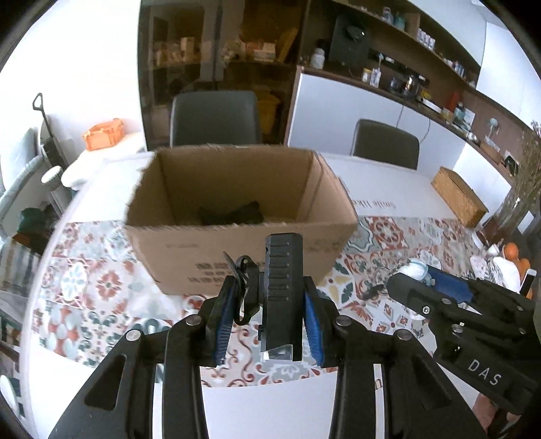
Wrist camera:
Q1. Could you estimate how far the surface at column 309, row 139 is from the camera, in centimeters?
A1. ~104.4 cm

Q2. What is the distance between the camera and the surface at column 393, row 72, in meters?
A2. ~1.009 m

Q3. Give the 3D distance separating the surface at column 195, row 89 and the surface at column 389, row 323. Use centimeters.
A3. ~125.5 cm

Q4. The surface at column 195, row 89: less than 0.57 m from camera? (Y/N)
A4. N

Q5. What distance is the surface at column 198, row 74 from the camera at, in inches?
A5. ~32.5 in

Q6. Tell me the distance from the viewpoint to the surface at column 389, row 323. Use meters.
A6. ~0.272 m

